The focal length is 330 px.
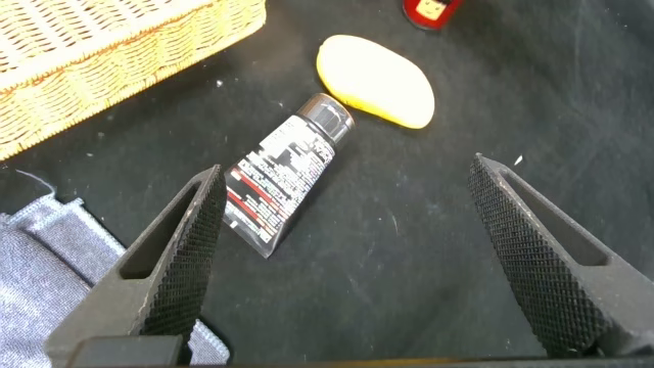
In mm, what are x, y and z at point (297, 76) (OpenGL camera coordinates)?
(-22, 103, -317)

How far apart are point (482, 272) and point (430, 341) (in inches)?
3.29

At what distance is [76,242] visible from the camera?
222 mm

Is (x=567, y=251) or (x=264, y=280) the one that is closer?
(x=567, y=251)

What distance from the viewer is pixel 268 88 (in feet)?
1.00

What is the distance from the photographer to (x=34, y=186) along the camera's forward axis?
23.2cm

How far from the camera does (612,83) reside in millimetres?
448

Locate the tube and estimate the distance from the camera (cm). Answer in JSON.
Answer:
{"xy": [286, 169], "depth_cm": 25.7}

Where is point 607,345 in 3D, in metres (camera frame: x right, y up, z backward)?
(0.059, -0.033, -0.067)

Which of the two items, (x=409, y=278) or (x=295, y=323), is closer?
(x=295, y=323)

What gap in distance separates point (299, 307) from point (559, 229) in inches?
7.91

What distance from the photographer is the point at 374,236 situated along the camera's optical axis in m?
0.29

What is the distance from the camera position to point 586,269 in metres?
0.08

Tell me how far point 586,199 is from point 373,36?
0.30 meters

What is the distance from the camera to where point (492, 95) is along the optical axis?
37.8 cm

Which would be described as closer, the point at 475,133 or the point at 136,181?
the point at 136,181

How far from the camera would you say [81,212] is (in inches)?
9.11

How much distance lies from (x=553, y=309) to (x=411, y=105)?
24.3cm
